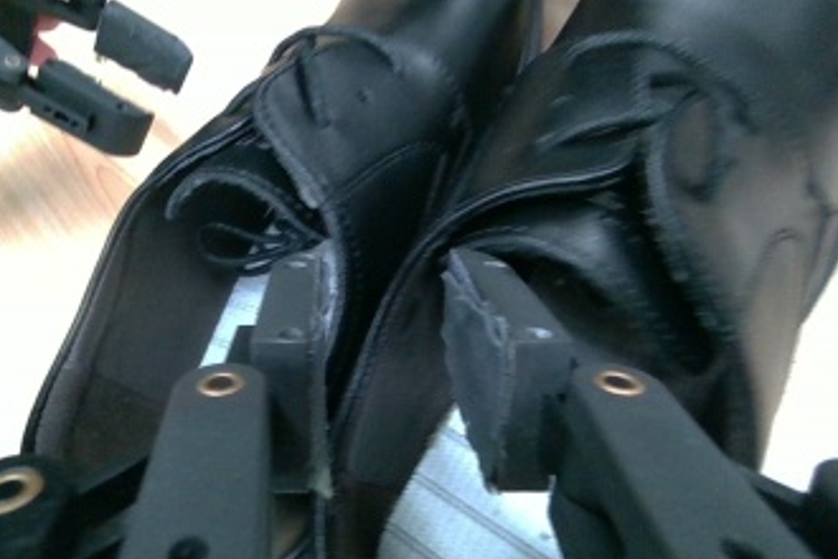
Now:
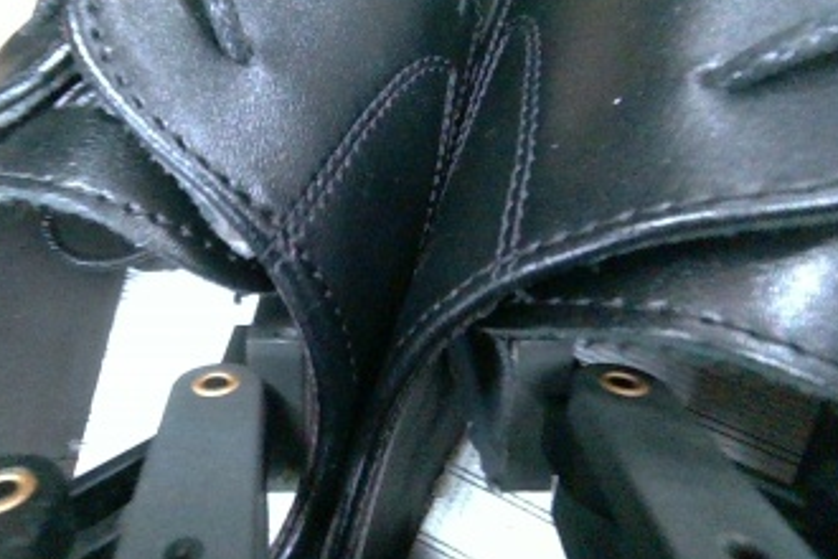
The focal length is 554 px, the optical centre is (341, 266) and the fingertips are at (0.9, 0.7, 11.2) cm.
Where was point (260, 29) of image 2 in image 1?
[334, 114]
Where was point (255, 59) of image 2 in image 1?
[330, 126]
